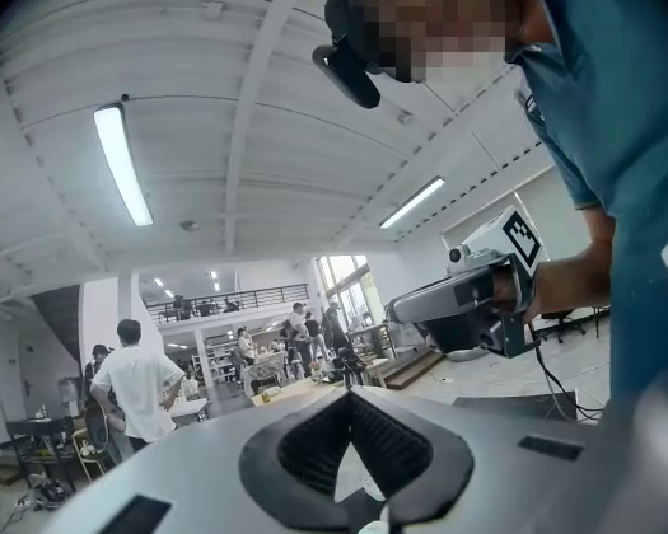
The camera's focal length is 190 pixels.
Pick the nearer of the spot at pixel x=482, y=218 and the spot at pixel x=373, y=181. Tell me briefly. The spot at pixel x=373, y=181 is closer.
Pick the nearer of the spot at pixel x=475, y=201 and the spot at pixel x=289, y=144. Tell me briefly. The spot at pixel x=289, y=144 is closer.
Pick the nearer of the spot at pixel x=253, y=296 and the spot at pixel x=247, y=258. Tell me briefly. The spot at pixel x=247, y=258 is closer.
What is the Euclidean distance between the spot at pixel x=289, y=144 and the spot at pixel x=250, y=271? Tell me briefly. That's roughly 12.2 feet.
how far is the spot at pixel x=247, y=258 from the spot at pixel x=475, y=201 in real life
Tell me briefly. Somewhere around 14.0 feet.
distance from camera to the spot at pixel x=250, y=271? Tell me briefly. That's 15.4 feet.
